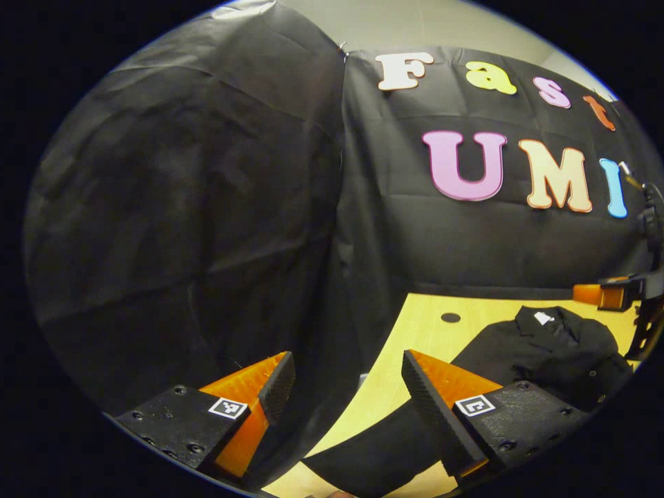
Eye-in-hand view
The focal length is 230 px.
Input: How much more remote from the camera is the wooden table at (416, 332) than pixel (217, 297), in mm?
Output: 133 mm
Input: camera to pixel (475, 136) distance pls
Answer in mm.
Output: 577 mm
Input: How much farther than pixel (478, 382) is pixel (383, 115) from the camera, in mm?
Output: 684 mm
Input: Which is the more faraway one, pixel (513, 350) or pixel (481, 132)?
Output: Pixel (481, 132)
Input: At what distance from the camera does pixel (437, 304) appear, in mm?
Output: 540 mm
